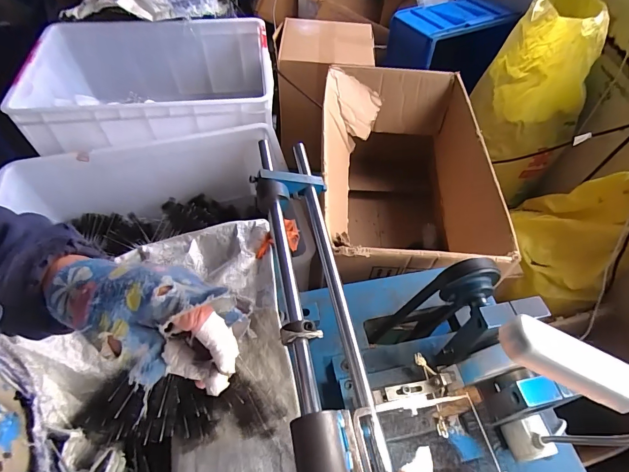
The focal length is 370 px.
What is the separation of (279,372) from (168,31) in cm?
104.5

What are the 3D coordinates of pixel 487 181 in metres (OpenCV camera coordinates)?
(0.326, -0.103, 0.693)

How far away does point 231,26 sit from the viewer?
107.9 cm

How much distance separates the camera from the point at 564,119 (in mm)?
952

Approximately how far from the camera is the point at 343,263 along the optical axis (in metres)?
0.575

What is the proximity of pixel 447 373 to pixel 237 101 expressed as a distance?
747 millimetres

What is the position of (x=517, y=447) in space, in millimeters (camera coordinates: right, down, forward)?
(194, 202, 358)

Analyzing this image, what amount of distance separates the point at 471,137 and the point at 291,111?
0.691 m

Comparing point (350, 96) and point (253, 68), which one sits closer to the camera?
point (350, 96)

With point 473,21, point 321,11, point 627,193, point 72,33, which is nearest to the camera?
point 627,193

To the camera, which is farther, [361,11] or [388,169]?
[361,11]

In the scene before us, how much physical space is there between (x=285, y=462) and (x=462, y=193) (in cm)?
59.6

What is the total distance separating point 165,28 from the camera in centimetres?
105.5

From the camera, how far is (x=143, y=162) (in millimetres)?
875

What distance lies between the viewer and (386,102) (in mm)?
891

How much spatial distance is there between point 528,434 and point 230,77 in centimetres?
116.8

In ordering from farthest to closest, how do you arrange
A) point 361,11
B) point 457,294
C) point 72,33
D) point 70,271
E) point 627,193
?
point 361,11, point 72,33, point 627,193, point 457,294, point 70,271

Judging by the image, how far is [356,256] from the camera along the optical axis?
0.569 meters

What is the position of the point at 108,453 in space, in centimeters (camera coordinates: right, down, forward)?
(-18.5, 19.5, 34.1)

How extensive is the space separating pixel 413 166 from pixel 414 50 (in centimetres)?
50.9

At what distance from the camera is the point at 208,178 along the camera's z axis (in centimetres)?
94.2

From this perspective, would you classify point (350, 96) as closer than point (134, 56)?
Yes

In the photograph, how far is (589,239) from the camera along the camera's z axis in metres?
0.895
